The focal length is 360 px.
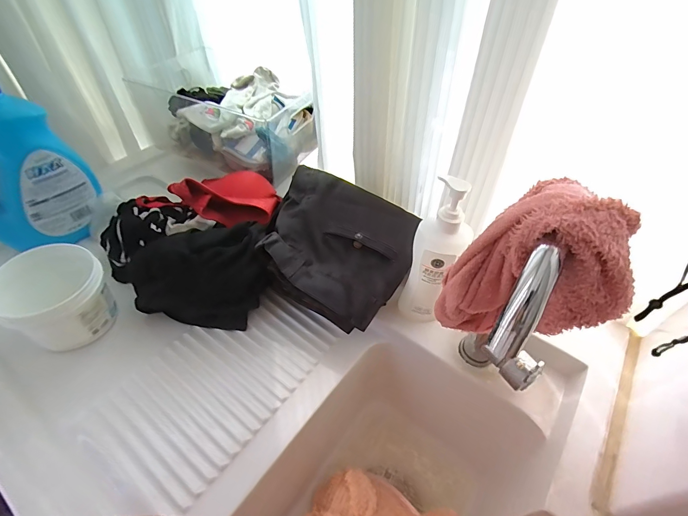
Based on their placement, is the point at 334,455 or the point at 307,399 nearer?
the point at 307,399

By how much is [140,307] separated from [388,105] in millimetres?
449

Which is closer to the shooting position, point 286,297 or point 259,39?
point 286,297

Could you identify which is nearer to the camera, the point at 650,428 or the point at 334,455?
the point at 650,428

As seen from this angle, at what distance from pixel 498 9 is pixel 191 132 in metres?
0.526

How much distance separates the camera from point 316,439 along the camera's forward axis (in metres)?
0.564

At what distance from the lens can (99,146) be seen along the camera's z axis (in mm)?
711

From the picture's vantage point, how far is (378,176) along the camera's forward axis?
611 mm

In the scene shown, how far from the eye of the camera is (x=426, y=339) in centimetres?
51.4

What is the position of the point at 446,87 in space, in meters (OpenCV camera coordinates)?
(0.126, -0.209, 0.448)

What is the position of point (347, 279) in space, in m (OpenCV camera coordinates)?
(0.005, 0.029, 0.497)

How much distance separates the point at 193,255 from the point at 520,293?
0.382 m

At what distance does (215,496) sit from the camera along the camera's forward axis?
15.41 inches

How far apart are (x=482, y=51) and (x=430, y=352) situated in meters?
0.372

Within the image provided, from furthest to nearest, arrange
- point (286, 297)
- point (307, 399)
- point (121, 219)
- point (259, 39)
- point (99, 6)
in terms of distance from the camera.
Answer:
point (259, 39) > point (99, 6) > point (121, 219) > point (286, 297) > point (307, 399)

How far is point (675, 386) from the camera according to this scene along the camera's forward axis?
1.310 ft

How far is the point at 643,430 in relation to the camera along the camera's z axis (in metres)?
0.410

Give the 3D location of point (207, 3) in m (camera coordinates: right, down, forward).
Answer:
(-0.290, -0.538, 0.773)

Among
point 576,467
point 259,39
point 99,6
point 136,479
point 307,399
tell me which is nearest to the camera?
point 576,467

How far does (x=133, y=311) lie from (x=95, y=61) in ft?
1.472

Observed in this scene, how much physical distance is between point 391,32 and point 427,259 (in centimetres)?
28.6

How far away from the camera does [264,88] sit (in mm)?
736

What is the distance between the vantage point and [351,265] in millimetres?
511
